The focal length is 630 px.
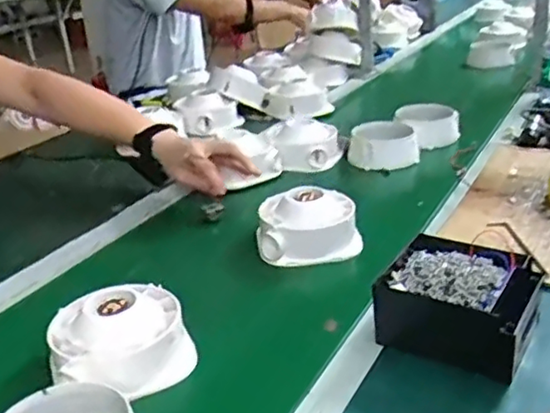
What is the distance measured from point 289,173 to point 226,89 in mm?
369

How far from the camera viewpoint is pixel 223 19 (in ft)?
6.844

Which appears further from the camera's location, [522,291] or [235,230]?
[235,230]

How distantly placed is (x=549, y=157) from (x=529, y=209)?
206mm

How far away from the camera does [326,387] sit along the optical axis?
1.913ft

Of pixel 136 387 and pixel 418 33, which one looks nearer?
pixel 136 387

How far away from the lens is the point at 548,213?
86.5 centimetres

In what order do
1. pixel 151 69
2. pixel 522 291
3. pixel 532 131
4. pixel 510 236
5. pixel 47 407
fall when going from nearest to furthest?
pixel 47 407 < pixel 522 291 < pixel 510 236 < pixel 532 131 < pixel 151 69

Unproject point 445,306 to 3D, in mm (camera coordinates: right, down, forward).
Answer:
(159, 93, 581)

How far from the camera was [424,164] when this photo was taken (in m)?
1.124

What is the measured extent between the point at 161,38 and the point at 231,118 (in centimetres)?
72.9

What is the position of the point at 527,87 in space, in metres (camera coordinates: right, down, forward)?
(0.591, -0.279, 1.448)

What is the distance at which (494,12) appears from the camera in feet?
7.858

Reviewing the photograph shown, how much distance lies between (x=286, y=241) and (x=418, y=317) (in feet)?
0.825

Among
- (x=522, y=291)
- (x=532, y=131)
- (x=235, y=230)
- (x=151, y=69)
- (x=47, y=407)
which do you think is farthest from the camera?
(x=151, y=69)

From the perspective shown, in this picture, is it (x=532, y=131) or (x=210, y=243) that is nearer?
(x=210, y=243)

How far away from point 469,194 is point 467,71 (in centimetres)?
102.9

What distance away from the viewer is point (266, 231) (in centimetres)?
82.9

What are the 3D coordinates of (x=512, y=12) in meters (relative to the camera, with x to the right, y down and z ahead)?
(0.874, -0.714, 2.286)

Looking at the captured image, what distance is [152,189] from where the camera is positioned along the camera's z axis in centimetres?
105.4

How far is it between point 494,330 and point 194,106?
35.68 inches

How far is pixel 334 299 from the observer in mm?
974

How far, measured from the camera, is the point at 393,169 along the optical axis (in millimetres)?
1090
